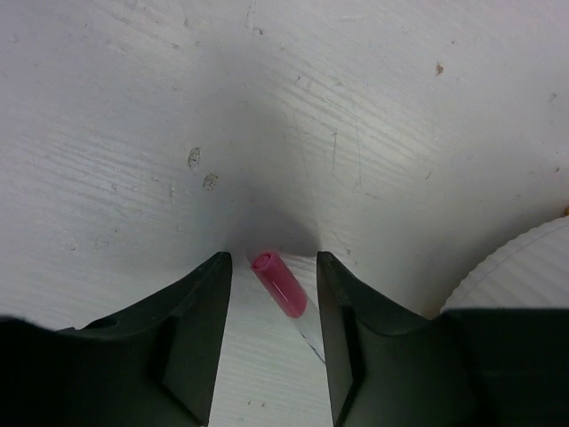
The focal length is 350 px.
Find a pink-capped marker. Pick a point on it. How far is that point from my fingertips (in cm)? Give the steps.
Where the fingertips would meet: pixel (273, 256), depth ≈ 14.9 cm
Pink-capped marker: pixel (273, 273), depth ≈ 14.5 cm
Forward = object depth - fingertip depth = 14.5 - 14.9 = -0.4 cm
Right of the fingertips ≈ 0.0 cm
Down from the fingertips ≈ 0.7 cm
Total distance = √(forward² + right² + down²) = √((-0.4)² + 0.0² + 0.7²) = 0.8 cm
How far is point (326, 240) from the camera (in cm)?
15.2
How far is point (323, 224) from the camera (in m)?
0.149
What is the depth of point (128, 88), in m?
0.119
